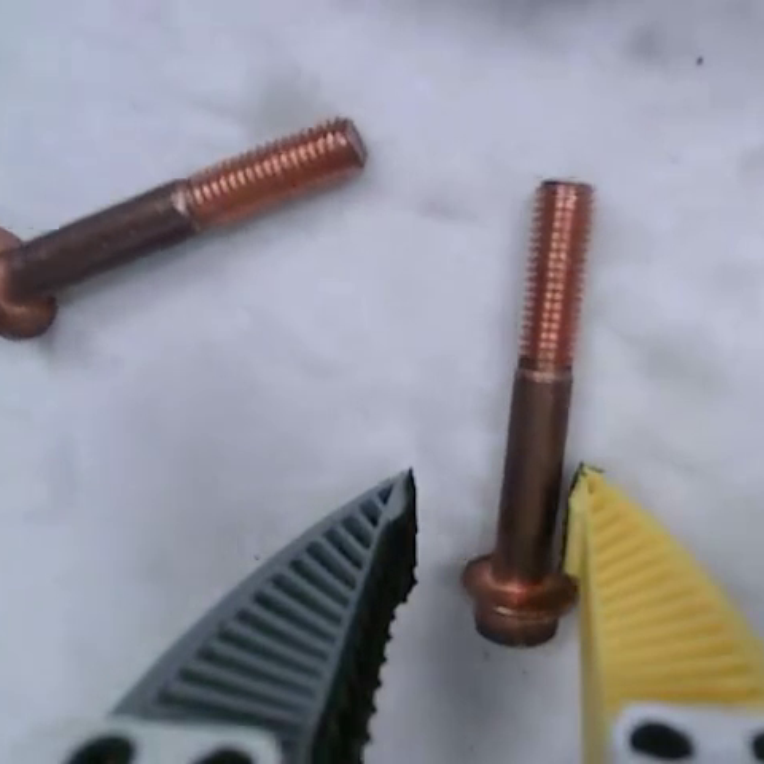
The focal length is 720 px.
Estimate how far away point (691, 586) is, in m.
0.10
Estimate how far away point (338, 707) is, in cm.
8.4
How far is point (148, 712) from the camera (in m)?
0.08
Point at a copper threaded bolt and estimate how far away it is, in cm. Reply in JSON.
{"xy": [521, 592], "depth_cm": 11.8}
